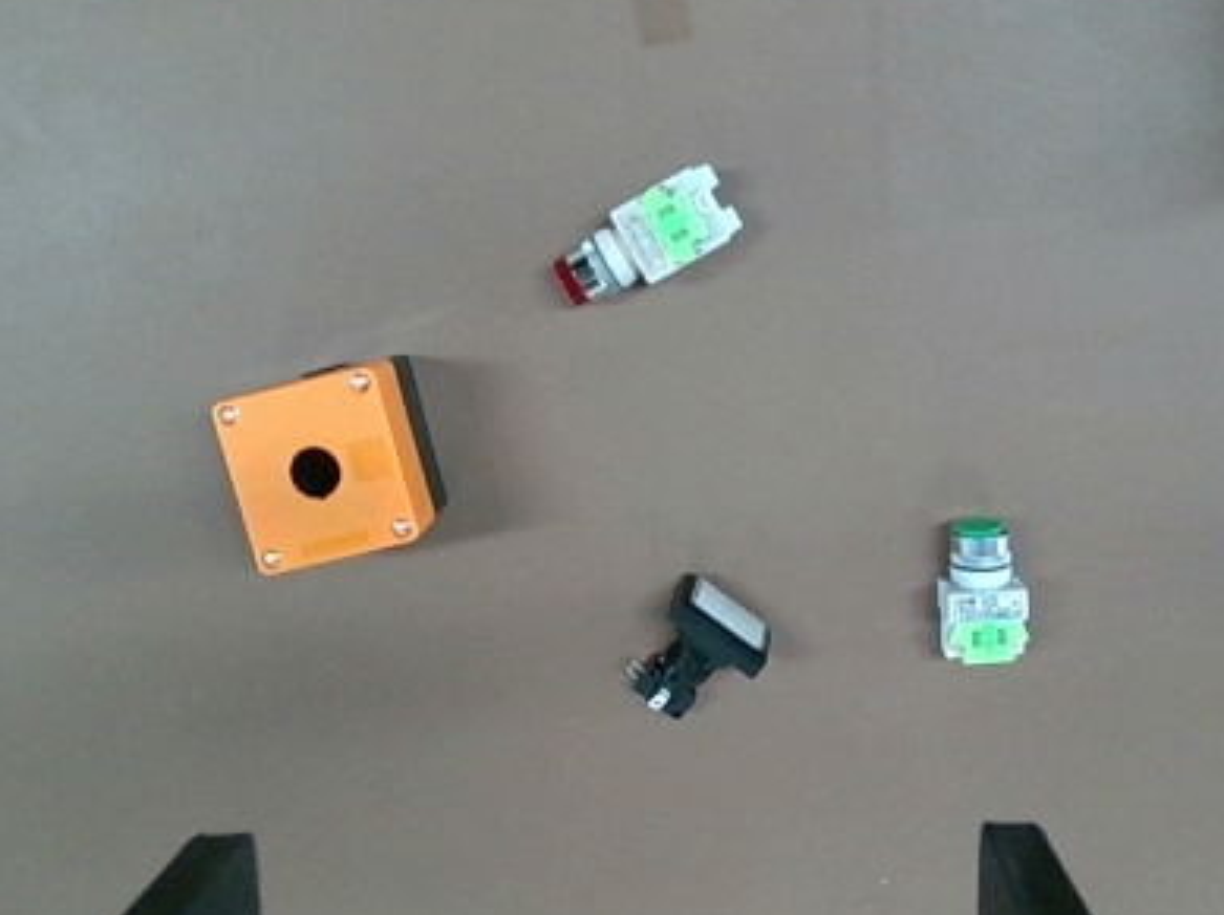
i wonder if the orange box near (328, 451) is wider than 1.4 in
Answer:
yes
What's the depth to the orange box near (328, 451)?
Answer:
20.1 in
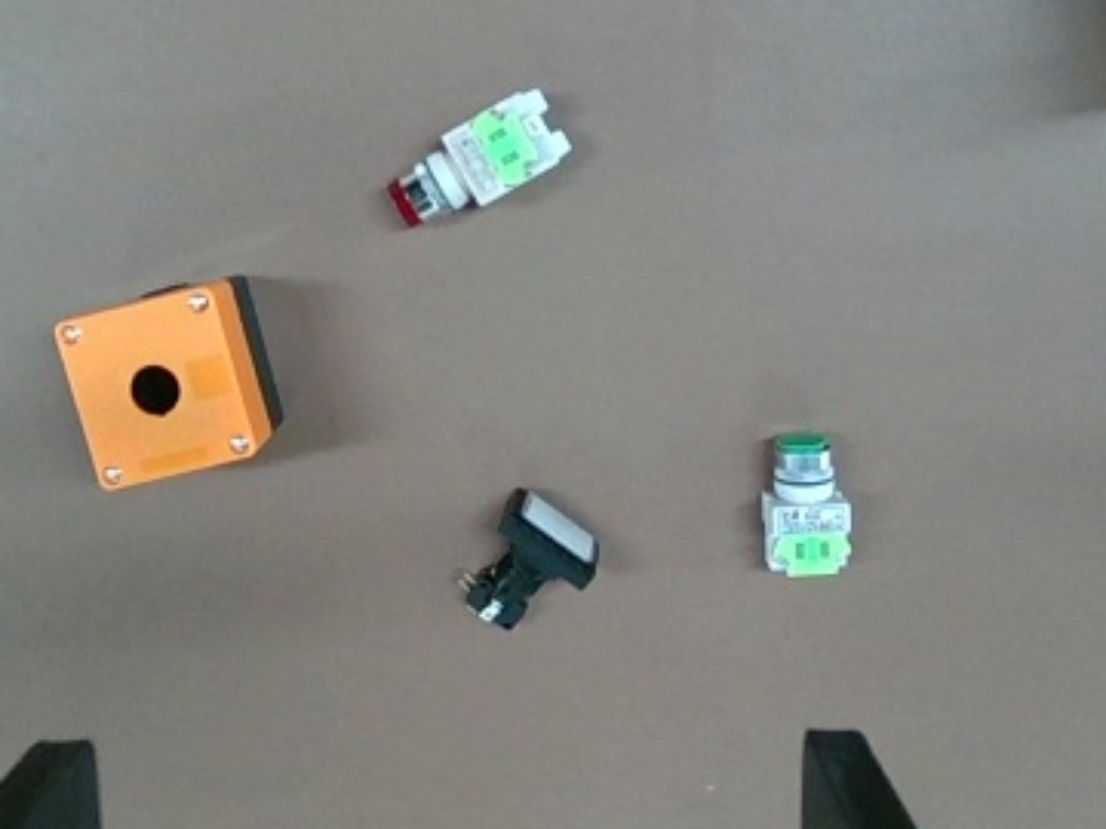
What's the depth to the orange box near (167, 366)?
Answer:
20.2 in
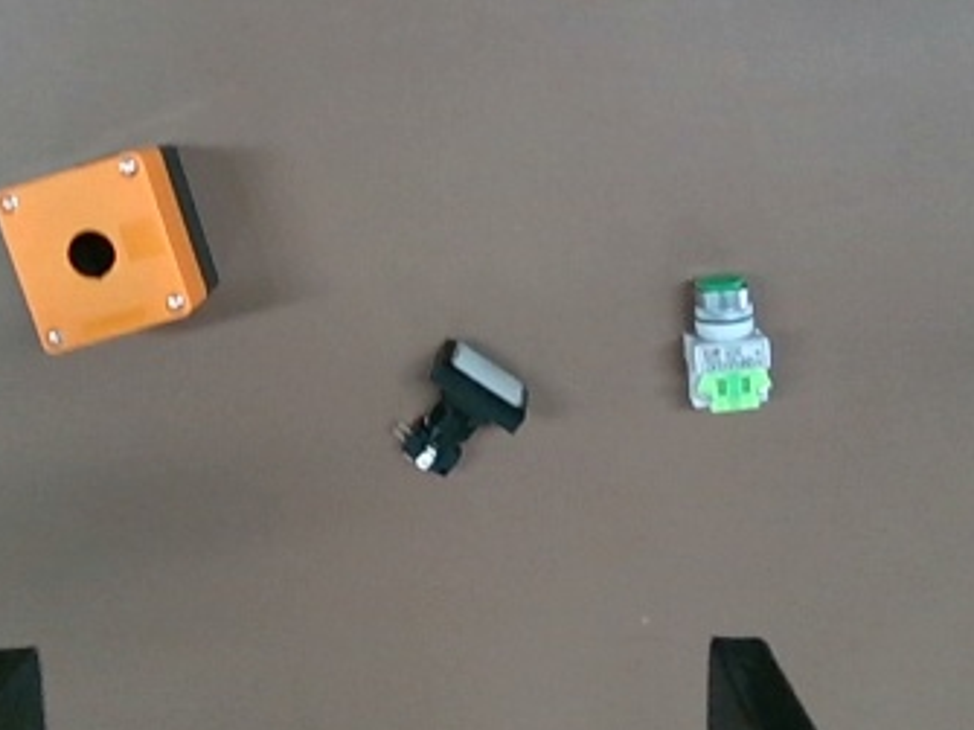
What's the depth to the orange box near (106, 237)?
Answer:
19.7 in
